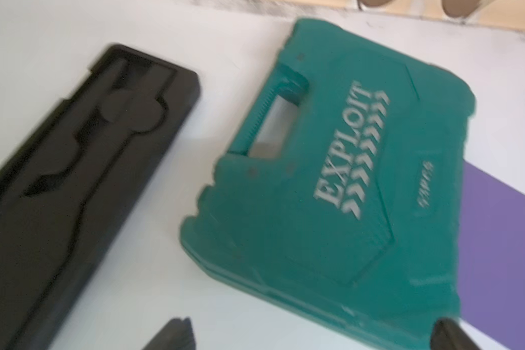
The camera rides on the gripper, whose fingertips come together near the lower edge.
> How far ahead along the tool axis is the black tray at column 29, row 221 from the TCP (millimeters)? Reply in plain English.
Only counting the approach direction, the black tray at column 29, row 221 is forward of the fingertip plane by 114 millimeters.
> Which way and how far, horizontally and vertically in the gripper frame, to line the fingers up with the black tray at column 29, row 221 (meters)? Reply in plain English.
To line the gripper up with the black tray at column 29, row 221 in its own frame, it should move 0.185 meters left and 0.055 meters down.
